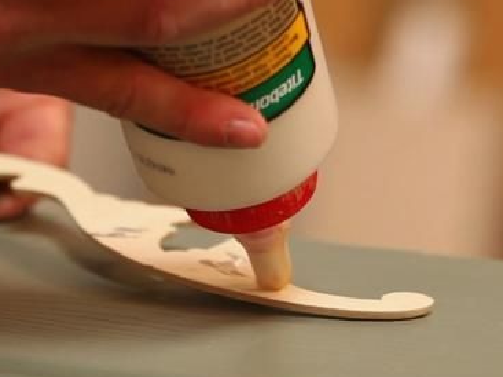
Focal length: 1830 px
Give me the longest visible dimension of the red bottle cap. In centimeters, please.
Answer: 3.4
